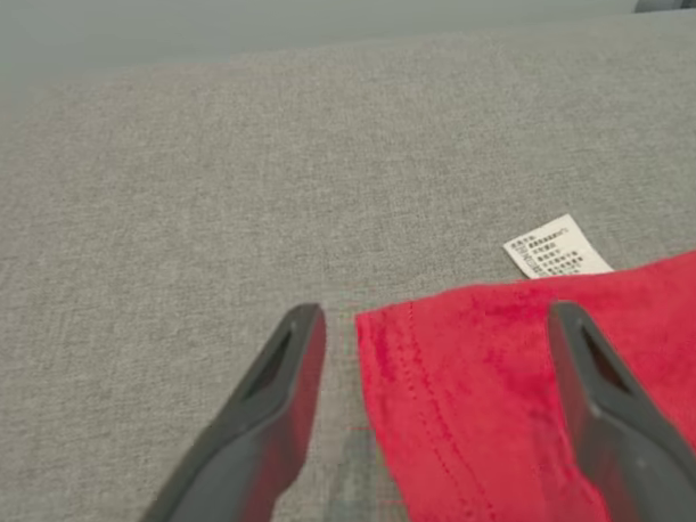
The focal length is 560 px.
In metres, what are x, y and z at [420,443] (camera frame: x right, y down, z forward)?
(0.019, 0.046, 0.142)

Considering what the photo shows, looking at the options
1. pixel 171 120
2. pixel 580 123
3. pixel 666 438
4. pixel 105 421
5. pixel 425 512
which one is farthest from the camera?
pixel 171 120

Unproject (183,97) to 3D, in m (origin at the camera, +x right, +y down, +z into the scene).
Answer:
(-0.077, -0.079, 0.286)

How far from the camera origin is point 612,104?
0.231m

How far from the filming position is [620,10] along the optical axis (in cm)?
54.0

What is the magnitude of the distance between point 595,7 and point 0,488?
1.965ft

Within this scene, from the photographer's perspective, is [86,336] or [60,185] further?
[60,185]

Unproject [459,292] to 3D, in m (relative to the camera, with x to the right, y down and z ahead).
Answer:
(0.033, 0.010, 0.164)

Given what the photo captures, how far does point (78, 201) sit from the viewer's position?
24.0 centimetres

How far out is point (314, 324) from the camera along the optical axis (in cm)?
10.0

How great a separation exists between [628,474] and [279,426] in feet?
0.155

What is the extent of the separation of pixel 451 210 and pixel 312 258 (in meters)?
0.053

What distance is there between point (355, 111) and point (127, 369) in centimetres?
14.1

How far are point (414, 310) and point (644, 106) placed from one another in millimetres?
150

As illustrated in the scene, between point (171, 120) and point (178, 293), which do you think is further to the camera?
point (171, 120)

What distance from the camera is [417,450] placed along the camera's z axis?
141 millimetres

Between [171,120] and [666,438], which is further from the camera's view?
[171,120]

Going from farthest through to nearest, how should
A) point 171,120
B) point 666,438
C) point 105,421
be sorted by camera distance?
point 171,120, point 105,421, point 666,438

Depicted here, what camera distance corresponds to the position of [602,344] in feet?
0.280

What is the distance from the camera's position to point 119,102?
29.1 cm

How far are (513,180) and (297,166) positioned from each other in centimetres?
8.6

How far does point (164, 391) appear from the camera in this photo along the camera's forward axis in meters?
0.175

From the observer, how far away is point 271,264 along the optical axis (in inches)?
7.85
